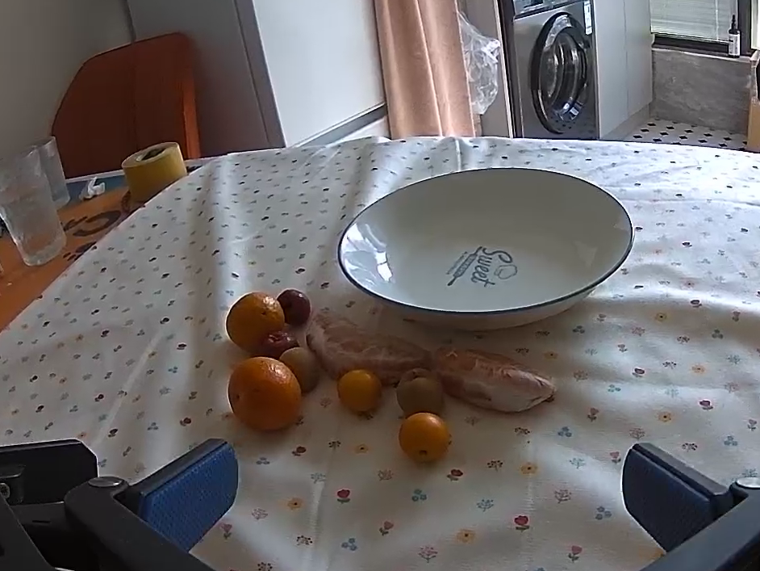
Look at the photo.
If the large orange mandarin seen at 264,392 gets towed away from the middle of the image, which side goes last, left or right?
Right.

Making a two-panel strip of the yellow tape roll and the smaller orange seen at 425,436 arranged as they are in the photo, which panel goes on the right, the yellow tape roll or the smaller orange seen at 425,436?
The smaller orange.

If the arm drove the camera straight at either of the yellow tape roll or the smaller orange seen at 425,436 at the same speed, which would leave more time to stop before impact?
The yellow tape roll.

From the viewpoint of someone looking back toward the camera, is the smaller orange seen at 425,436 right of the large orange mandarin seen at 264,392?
No.

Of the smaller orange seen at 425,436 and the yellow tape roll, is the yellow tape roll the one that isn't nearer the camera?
Yes.

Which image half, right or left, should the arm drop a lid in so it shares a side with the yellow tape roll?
Left.

